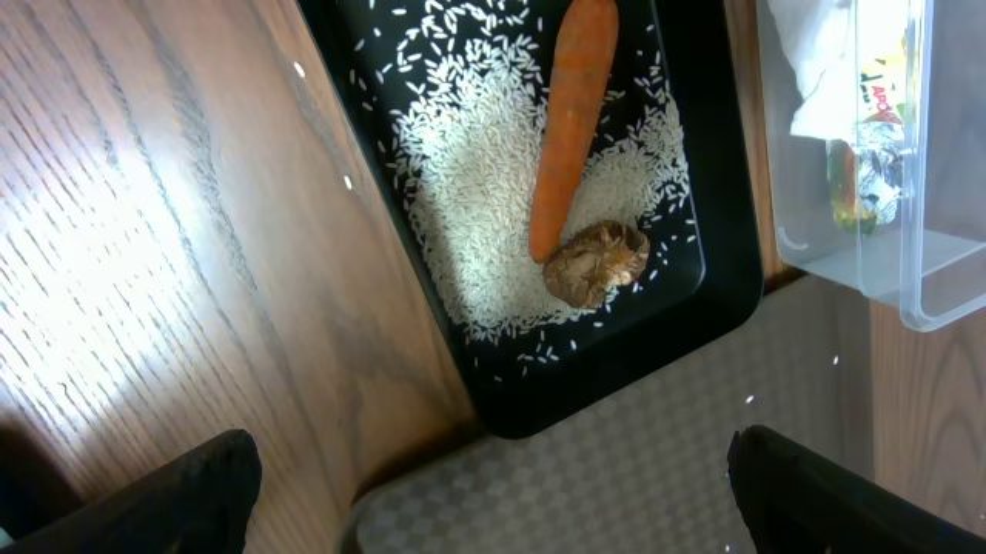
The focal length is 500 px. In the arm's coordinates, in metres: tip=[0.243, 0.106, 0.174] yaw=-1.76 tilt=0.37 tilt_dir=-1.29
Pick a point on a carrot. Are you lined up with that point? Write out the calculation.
Carrot: at (590, 25)
Where the gripper would land: (380, 246)
Gap right in the picture ~ 0.098 m
Gap up in the picture ~ 0.108 m
Picture right, in the arm's axes = (cos(yaw), sin(yaw)) = (cos(-1.76), sin(-1.76)) = (-0.188, -0.982)
Picture up, in the arm's axes = (-sin(yaw), cos(yaw)) = (0.982, -0.188)
Move = gap right * picture right + gap up * picture up = 0.098 * (-0.188, -0.982) + 0.108 * (0.982, -0.188) = (0.088, -0.117) m
Goal = tip + move = (0.243, 0.106) + (0.088, -0.117) = (0.331, -0.011) m
Length of the move = sqrt(0.088**2 + (-0.117)**2) = 0.146 m
Lined up (within 0.02 m)? 0.146 >= 0.02, so no
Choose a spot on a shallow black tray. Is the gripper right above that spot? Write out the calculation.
Shallow black tray: at (689, 310)
Where the gripper would land: (380, 246)
Gap right in the picture ~ 0.194 m
Gap up in the picture ~ -0.051 m
Picture right, in the arm's axes = (cos(yaw), sin(yaw)) = (cos(-1.76), sin(-1.76)) = (-0.188, -0.982)
Picture up, in the arm's axes = (-sin(yaw), cos(yaw)) = (0.982, -0.188)
Move = gap right * picture right + gap up * picture up = 0.194 * (-0.188, -0.982) + (-0.051) * (0.982, -0.188) = (-0.087, -0.181) m
Goal = tip + move = (0.243, 0.106) + (-0.087, -0.181) = (0.156, -0.075) m
Length of the move = sqrt((-0.087)**2 + (-0.181)**2) = 0.201 m
Lined up (within 0.02 m)? 0.201 >= 0.02, so no
